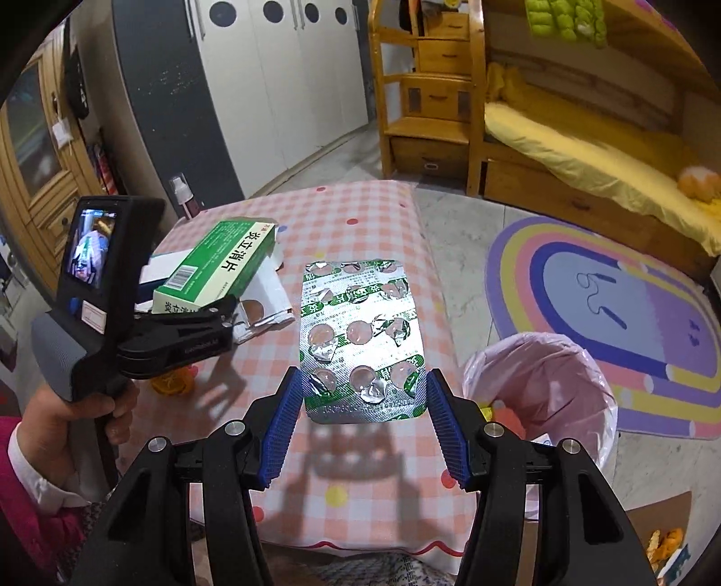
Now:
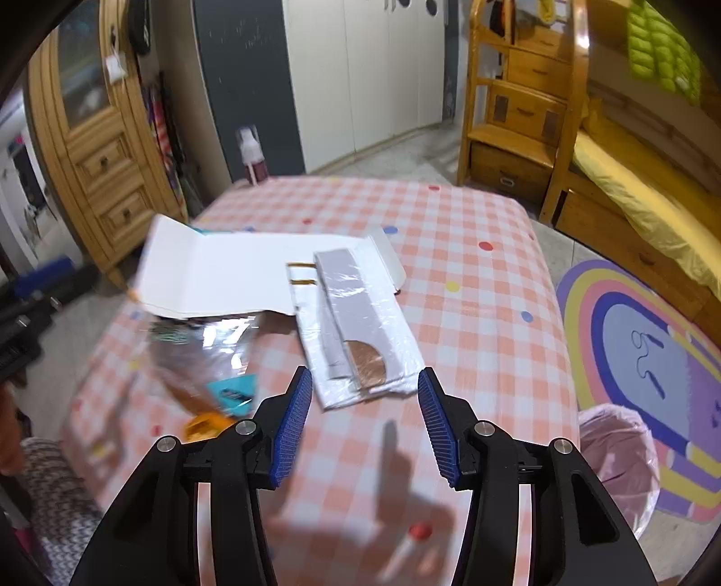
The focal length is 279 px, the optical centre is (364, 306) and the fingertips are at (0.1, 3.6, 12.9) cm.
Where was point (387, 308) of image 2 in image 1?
[268, 277]
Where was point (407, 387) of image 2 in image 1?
[278, 320]
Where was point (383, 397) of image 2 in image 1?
[267, 331]
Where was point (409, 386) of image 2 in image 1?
[279, 319]
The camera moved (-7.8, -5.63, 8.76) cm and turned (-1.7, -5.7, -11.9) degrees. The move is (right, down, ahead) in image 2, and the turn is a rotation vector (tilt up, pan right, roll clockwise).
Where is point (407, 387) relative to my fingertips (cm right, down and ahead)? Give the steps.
In image 1: (278, 320)
Lens distortion: small
Corrected for the turn = (278, 320) rotated by (1.7, 5.7, 11.9) degrees = (307, 297)
Parallax in x = 307 - 407 = -100 px
Pixels from centre = 307 - 364 = -57 px
Depth = (focal length · move right - pixels from centre · move ahead) / parallax = (279 · (-7.8) - (-57) · 8.76) / (-100) = (-2176.2 - (-499.32)) / (-100) = -1676.88 / (-100) = 16.8 cm
Right of the camera ≈ 2.7 cm
Down from the camera ≈ 5.1 cm
Offset = (right, down, depth) - fingertips = (2.7, 5.1, 16.8) - (0.1, 3.6, 12.9) = (2.6, 1.5, 3.9) cm
If I closed now, would that point be between the fingertips? no
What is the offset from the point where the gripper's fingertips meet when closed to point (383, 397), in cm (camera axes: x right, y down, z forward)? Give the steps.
In image 1: (267, 331)
Lens distortion: small
Corrected for the turn = (267, 331) rotated by (1.7, 5.7, 11.9) degrees = (295, 305)
Parallax in y = 305 - 397 = -92 px
Pixels from centre = 305 - 306 = -1 px
Depth = (focal length · move down - pixels from centre · move ahead) / parallax = (279 · (-5.63) - (-1) · 8.76) / (-92) = (-1570.77 - (-8.76)) / (-92) = -1562.01 / (-92) = 17.0 cm
Right of the camera ≈ 1.2 cm
Down from the camera ≈ 5.8 cm
Offset = (right, down, depth) - fingertips = (1.2, 5.8, 17.0) - (0.1, 3.6, 12.9) = (1.1, 2.2, 4.1) cm
If I closed now, would that point be between the fingertips? no
